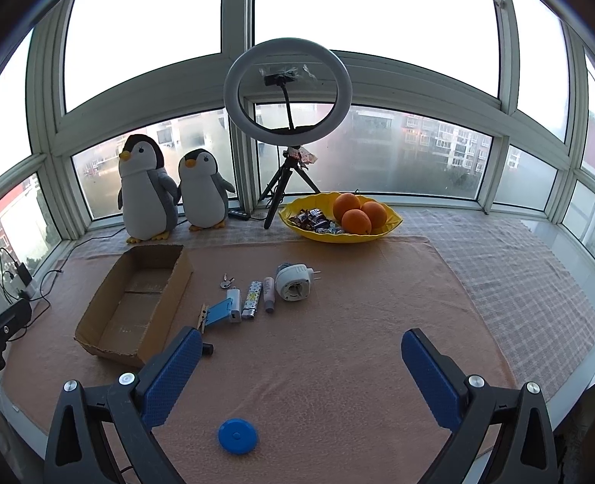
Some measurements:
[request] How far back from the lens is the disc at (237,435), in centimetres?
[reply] 21.3 centimetres
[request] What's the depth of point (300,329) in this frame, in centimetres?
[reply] 36.8 centimetres
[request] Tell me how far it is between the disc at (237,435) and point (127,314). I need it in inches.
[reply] 12.9 inches
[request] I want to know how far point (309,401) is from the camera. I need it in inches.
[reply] 10.5 inches
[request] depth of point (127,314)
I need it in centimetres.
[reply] 37.2 centimetres
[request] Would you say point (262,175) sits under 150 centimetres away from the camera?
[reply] Yes
